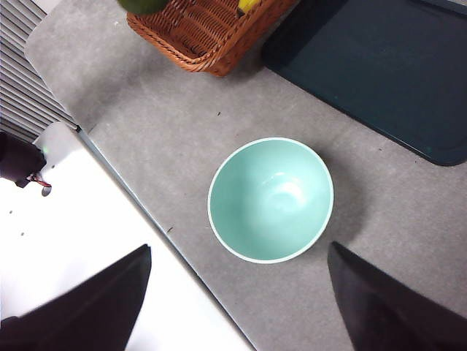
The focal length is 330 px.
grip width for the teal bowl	0.117 m
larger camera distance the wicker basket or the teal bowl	the wicker basket
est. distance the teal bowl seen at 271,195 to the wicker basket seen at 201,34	0.270 m
